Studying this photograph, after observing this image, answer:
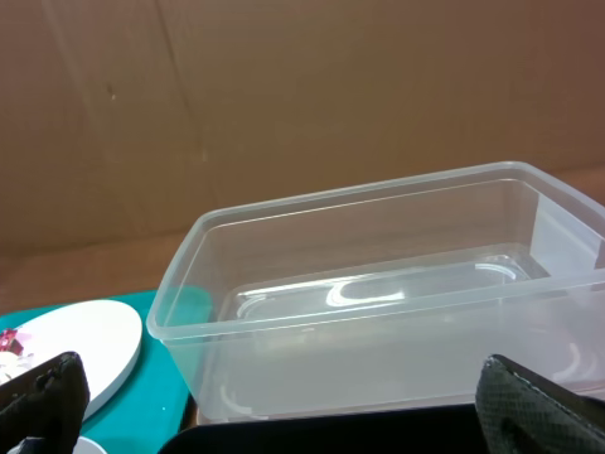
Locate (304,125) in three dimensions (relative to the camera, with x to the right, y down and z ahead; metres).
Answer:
(0.002, -0.142, 0.574)

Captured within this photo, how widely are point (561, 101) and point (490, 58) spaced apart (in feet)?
0.379

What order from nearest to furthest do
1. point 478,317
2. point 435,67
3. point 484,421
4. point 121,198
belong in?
point 484,421 → point 478,317 → point 435,67 → point 121,198

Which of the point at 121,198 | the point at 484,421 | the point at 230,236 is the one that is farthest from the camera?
the point at 121,198

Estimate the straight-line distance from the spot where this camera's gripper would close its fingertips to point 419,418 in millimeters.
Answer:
174

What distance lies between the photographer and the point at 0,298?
0.557 meters

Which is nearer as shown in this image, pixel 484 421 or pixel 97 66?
pixel 484 421

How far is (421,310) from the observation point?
24.5 centimetres

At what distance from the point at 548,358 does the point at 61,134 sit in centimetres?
64.6

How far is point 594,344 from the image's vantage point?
268 millimetres

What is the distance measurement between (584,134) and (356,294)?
1.360 feet

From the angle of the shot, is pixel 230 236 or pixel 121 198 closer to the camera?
pixel 230 236

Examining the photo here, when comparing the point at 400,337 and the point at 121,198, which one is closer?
the point at 400,337

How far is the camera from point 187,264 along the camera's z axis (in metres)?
0.346

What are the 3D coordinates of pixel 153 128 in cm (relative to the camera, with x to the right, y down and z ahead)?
(-21.6, -14.3, 57.9)

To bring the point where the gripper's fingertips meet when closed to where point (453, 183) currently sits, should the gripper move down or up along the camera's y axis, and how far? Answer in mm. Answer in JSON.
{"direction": "up", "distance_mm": 76}

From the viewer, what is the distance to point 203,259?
383 mm

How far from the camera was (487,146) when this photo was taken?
0.585 metres

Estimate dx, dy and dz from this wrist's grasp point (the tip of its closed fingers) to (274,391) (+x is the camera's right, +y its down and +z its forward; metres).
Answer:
(-0.015, 0.081, 0.192)

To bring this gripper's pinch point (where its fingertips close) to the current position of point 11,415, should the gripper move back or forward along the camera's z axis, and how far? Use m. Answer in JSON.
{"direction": "back", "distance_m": 0.028}

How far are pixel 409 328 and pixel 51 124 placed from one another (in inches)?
22.98

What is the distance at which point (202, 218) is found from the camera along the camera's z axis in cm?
40.3

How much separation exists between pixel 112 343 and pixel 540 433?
40.9cm

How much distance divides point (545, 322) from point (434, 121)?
37.6cm

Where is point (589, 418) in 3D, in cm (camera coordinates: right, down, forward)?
(4.5, 3.0, 6.6)

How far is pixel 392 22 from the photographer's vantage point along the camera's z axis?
51.2 cm

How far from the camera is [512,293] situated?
23.7cm
